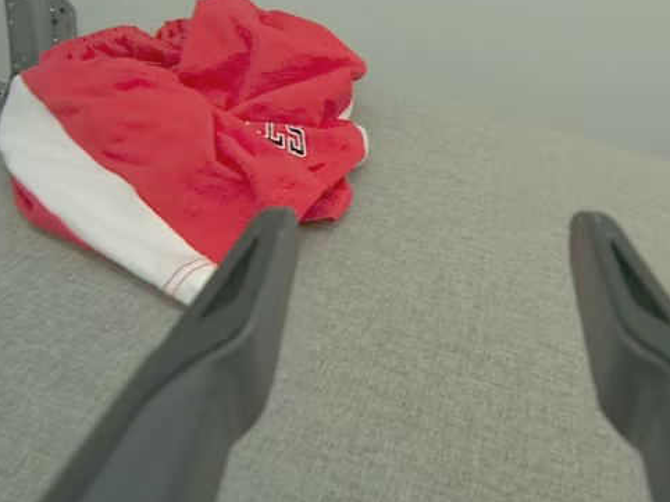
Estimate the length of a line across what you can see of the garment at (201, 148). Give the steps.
Actual size ≈ 18.2 cm
Edge pixels: (18, 204), (350, 103)
Apparent size = √((350 − 18)² + (204 − 103)²) = 347 px
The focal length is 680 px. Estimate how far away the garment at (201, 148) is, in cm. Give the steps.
Depth = focal length × actual size / apparent size = 680 × 18.2 / 347 = 35.7 cm
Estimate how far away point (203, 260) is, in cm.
28.3
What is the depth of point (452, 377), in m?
0.264
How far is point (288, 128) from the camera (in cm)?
36.2
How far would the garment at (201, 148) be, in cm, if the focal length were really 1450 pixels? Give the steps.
Depth = focal length × actual size / apparent size = 1450 × 18.2 / 347 = 76.1 cm
